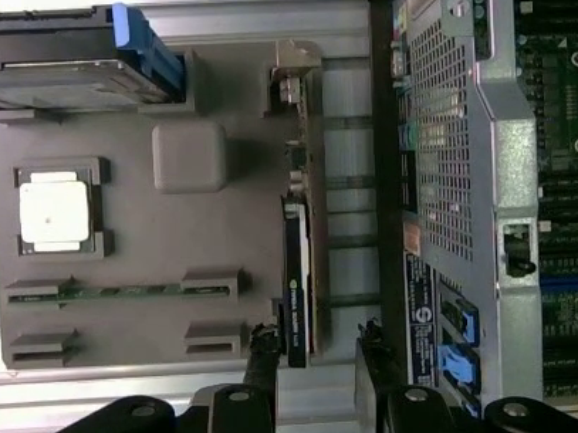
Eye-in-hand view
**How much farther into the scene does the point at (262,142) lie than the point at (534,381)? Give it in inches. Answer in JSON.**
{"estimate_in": 6}

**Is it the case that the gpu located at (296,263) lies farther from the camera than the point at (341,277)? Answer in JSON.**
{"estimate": false}

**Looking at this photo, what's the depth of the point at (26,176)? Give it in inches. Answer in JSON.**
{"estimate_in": 14}

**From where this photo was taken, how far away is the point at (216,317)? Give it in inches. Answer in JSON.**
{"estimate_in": 15}

